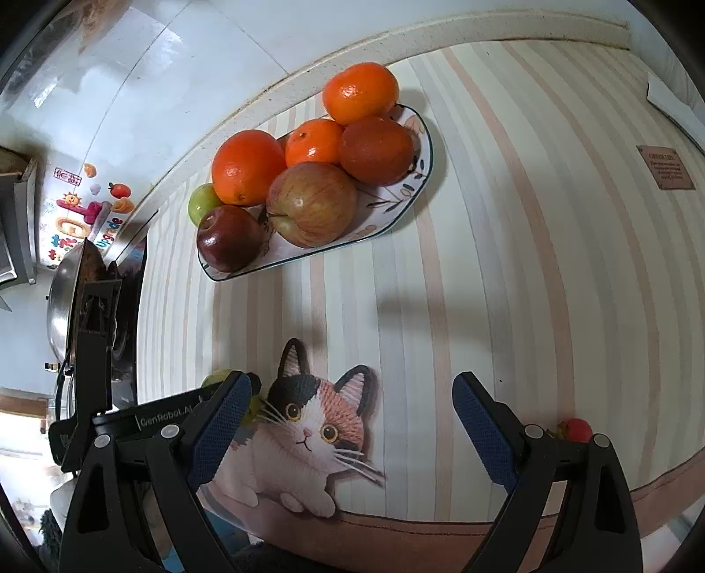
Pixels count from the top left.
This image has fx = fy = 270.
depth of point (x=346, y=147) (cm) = 17.1
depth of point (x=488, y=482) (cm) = 13.5
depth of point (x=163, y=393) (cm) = 33.4
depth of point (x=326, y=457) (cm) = 19.3
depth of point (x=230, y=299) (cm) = 28.3
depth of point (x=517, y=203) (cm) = 16.2
